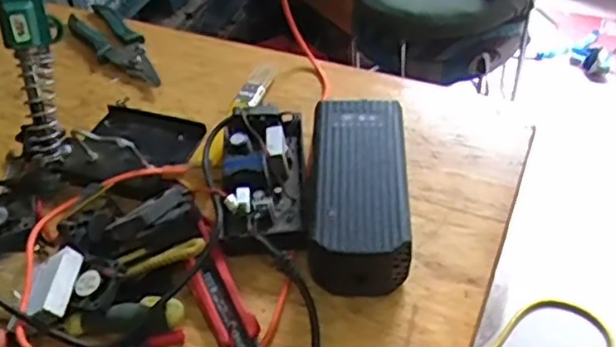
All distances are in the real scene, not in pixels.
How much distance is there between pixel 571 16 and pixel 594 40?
0.275 feet

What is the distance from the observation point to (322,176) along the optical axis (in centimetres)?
48.8

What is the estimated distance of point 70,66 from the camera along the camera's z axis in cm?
69.4

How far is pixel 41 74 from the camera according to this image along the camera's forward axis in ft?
1.691

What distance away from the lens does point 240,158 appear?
522 millimetres

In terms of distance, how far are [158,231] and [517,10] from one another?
0.690 meters

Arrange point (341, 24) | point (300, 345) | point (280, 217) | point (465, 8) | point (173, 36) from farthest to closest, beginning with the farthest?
1. point (341, 24)
2. point (465, 8)
3. point (173, 36)
4. point (280, 217)
5. point (300, 345)

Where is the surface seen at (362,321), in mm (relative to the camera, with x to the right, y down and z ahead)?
(39, 107, 467)

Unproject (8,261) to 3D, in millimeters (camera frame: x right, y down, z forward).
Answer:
(-239, 71, 515)

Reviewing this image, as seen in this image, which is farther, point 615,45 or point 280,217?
point 615,45

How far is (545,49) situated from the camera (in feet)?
4.765

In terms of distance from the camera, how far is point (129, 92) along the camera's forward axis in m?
0.652

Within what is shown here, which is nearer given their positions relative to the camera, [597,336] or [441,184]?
[441,184]

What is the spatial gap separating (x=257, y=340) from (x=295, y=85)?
0.903ft

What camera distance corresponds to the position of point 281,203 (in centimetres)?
51.4

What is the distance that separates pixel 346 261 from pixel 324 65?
0.262 m

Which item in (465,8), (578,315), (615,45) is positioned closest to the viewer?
(465,8)

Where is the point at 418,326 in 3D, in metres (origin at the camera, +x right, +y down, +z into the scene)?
(0.079, 0.110, 0.464)

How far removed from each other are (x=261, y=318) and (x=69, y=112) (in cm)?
31.9

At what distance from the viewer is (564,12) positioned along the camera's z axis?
4.854 ft

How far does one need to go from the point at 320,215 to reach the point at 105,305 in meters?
0.167

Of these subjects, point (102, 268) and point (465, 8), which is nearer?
point (102, 268)

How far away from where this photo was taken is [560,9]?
149.1 centimetres
